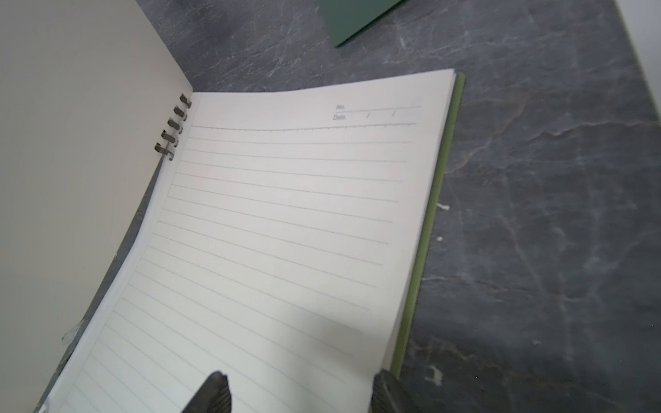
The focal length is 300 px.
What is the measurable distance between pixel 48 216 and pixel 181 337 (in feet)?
0.287

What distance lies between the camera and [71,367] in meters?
0.173

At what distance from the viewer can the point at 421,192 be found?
123 mm

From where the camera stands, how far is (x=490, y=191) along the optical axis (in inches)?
4.49

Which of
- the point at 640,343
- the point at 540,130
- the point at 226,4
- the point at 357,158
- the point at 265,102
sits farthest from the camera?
the point at 226,4

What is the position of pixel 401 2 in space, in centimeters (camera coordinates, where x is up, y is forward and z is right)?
(10.1, 16.7, 3.7)

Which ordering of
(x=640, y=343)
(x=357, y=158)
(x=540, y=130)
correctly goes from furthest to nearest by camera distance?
(x=357, y=158) → (x=540, y=130) → (x=640, y=343)

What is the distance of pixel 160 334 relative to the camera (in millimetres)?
153

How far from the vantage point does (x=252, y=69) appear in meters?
0.209

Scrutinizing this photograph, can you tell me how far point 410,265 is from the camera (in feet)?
0.377

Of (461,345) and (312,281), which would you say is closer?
(461,345)

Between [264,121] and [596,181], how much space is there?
15.1 centimetres

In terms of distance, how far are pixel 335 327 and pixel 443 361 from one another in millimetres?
39

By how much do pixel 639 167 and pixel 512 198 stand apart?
0.033m

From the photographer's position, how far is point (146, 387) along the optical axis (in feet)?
0.475

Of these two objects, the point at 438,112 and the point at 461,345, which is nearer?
the point at 461,345

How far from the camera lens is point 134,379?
0.150 m

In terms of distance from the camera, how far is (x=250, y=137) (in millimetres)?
180

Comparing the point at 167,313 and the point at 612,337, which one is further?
the point at 167,313

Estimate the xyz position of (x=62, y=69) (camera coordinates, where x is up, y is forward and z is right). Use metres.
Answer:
(0.060, 0.129, -0.126)

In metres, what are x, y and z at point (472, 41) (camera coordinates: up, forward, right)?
(0.067, 0.140, 0.061)

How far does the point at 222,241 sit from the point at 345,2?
151 millimetres
